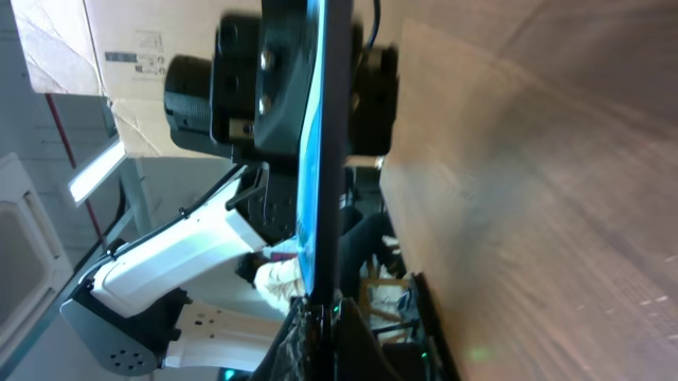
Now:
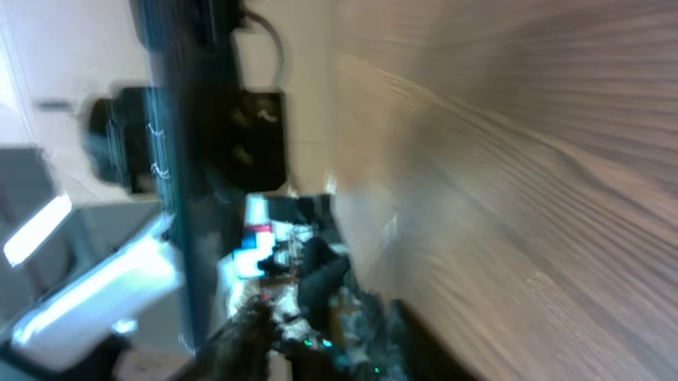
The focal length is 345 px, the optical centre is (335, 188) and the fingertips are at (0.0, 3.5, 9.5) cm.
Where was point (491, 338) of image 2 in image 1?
[568, 345]
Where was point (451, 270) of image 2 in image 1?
[527, 268]
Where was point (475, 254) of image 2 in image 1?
[562, 257]
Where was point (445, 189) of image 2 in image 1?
[532, 183]
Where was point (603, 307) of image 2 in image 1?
out of view
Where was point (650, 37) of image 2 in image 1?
out of view
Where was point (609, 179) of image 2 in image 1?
out of view
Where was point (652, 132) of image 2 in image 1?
out of view
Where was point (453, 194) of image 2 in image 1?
[543, 189]
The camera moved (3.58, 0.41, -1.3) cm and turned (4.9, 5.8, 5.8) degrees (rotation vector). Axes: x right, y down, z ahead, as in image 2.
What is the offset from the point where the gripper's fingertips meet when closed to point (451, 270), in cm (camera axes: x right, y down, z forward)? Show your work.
Same point in image 1: (527, 268)
Lens distortion: small
Without the rotation = (527, 268) rotated by (-4.9, -5.8, -5.8) degrees = (495, 277)
Parallax in x = 495 - 451 = 44 px
Pixels from centre = 495 - 335 = 160 px
Depth = (focal length * move right - pixels from centre * move ahead) / parallax = (345 * 3.58 - 160 * (-1.3)) / 44 = (1235.1 - (-208)) / 44 = 1443.1 / 44 = 32.8 cm
Right of the camera = (x - centre x) * depth / focal length = (451 - 335) * 32.8 / 345 = 11.0 cm
Down from the camera = (y - centre y) * depth / focal length = (270 - 188) * 32.8 / 345 = 7.8 cm
From the fingertips = (right, down, depth) - fingertips = (11.0, 7.8, 32.8) - (0.0, 3.5, 9.5) = (11.0, 4.3, 23.3) cm
Between the fingers? no
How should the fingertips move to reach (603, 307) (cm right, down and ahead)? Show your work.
Same point in image 1: out of view, so can't triangulate
Depth ~ 17.8 cm
Right of the camera ~ 14.0 cm
Down from the camera ~ 6.2 cm
From the fingertips = (right, down, depth) - fingertips = (14.0, 6.2, 17.8) - (0.0, 3.5, 9.5) = (14.0, 2.7, 8.3) cm
Between the fingers? no
